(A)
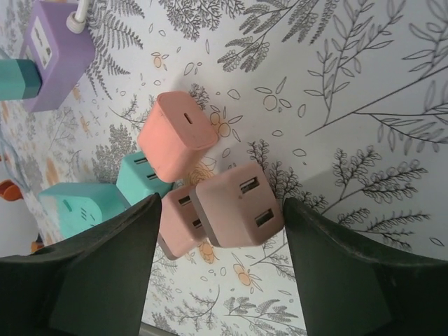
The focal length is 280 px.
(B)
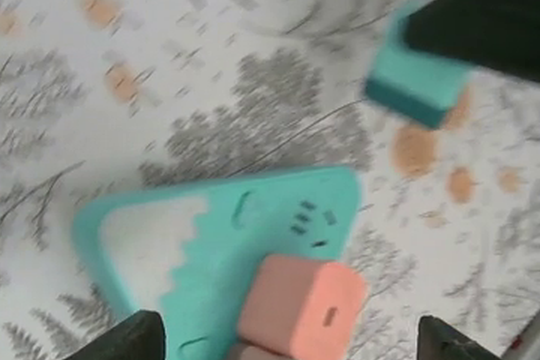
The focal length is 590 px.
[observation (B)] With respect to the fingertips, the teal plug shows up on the right side of the frame.
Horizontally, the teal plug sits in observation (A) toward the left.
